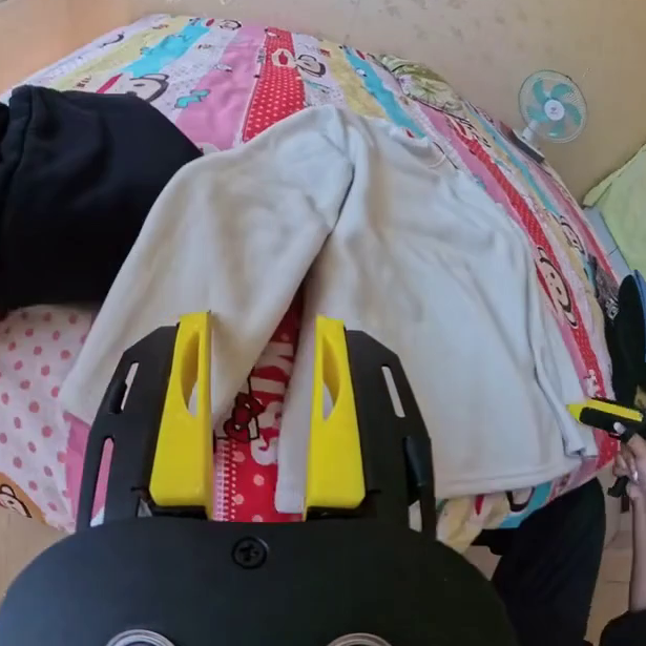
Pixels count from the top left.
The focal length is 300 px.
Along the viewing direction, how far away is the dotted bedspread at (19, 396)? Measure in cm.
Approximately 14.5 cm
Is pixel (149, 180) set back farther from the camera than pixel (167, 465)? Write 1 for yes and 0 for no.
1
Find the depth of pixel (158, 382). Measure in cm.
Approximately 8.0 cm
